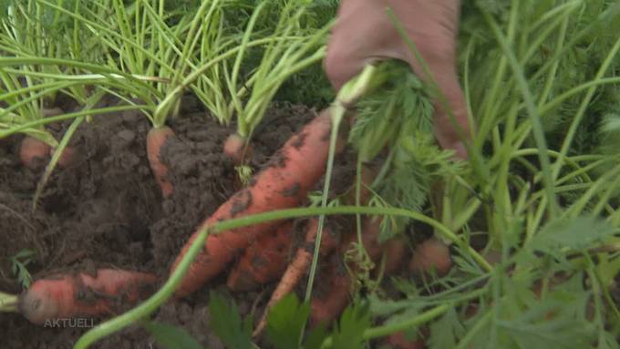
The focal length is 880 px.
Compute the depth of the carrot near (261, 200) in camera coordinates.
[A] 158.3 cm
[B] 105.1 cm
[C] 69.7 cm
C
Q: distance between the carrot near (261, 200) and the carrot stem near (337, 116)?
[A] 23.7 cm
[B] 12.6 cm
B
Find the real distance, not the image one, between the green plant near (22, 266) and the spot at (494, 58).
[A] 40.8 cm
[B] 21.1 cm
A
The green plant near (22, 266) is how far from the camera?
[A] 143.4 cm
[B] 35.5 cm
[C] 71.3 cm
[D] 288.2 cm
C
